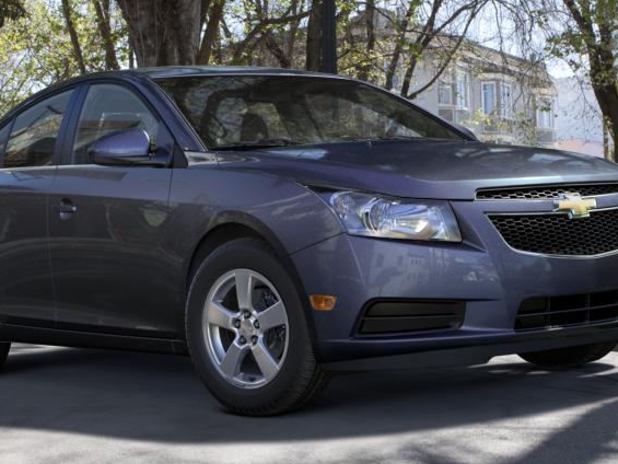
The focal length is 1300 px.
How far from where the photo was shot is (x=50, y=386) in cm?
733

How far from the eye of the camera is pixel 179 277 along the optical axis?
613 cm

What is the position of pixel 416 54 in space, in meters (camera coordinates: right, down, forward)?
(1.80, -2.98, 21.71)

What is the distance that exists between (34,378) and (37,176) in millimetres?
1288

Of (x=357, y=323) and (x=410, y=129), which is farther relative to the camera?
(x=410, y=129)

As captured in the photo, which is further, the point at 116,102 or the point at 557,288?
the point at 116,102

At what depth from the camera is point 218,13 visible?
19.7 metres

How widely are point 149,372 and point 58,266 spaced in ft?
3.55

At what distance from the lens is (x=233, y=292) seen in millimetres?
5912

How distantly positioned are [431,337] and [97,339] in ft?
6.87

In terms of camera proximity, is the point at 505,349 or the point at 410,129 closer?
the point at 505,349

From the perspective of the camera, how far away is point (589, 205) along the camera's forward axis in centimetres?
580

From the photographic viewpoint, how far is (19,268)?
24.1ft

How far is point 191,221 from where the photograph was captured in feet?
19.8

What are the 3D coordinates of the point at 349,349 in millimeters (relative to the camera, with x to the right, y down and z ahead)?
(168, 487, 5389)

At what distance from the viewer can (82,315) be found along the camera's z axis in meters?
6.84

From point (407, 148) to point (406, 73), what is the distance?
20.4 meters

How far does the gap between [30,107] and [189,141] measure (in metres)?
1.91

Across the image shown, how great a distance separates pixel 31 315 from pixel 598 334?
10.5 ft

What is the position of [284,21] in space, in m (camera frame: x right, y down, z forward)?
(-0.39, -3.44, 21.22)

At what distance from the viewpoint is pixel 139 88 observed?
22.0ft
